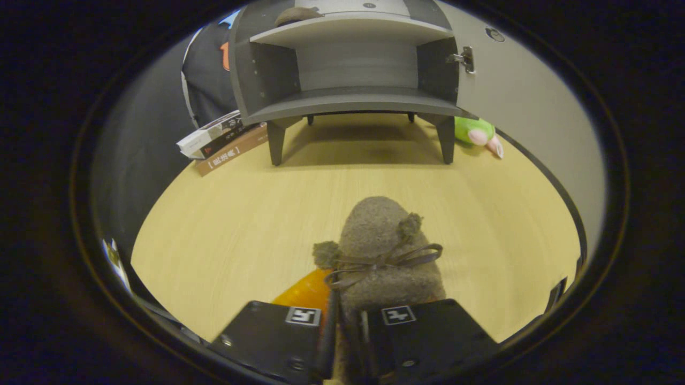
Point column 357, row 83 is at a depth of 40.1 centimetres.
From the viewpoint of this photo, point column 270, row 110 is 23.1 centimetres away.
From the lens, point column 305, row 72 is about 37.1 centimetres away.
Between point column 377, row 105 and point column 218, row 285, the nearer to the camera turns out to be point column 218, row 285.
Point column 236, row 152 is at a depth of 39.4 centimetres.
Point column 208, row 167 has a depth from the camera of 34.8 centimetres.
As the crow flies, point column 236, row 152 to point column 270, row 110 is 24.7 centimetres.
